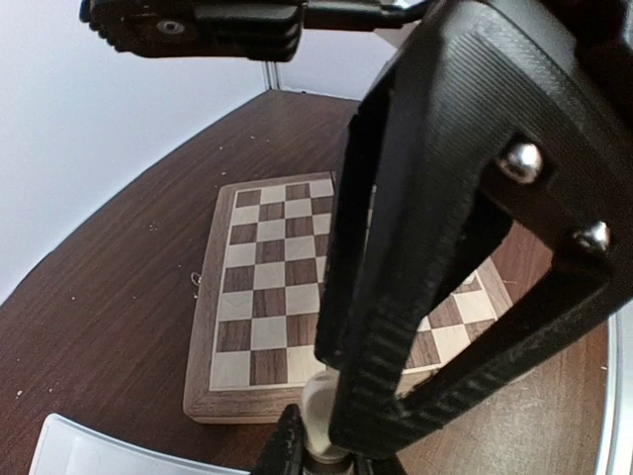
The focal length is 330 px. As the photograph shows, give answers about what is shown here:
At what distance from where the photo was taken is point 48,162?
377mm

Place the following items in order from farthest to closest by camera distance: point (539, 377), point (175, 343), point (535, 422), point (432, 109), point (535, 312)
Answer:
point (175, 343), point (539, 377), point (535, 422), point (535, 312), point (432, 109)

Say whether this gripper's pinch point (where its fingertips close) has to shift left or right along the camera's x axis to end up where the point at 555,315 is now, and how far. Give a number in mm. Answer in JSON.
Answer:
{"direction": "right", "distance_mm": 42}

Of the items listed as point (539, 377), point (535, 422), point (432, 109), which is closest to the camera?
point (432, 109)

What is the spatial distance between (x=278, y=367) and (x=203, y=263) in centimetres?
16.9

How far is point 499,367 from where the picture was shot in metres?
0.055

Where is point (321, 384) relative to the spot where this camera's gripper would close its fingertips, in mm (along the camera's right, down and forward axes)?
(-2, -13, -2)

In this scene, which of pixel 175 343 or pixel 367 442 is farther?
pixel 175 343

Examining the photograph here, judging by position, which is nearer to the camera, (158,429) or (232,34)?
(232,34)

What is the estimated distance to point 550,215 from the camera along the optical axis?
1.88 inches

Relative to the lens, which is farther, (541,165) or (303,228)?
(303,228)

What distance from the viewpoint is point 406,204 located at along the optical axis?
1.71 inches

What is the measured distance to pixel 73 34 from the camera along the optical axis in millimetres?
330

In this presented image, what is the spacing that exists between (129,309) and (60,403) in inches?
5.15

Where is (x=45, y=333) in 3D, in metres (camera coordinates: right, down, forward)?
(-0.338, 0.103, 0.295)

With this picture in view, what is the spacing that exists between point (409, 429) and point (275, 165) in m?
0.462

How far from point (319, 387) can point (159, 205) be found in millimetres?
436

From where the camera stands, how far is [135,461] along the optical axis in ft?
0.674

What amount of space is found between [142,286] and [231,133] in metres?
0.352

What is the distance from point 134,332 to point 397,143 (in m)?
0.341

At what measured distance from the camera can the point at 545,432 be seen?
0.203 meters

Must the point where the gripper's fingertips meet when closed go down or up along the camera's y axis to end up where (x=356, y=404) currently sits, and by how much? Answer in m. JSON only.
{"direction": "up", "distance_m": 0.024}

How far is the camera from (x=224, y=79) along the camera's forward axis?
25.16 inches

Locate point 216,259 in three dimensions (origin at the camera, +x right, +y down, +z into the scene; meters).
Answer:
(-0.111, 0.012, 0.326)

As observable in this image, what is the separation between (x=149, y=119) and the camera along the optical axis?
521mm

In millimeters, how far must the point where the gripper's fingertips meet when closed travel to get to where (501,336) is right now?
60

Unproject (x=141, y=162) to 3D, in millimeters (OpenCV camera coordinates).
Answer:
(-337, -156, 536)
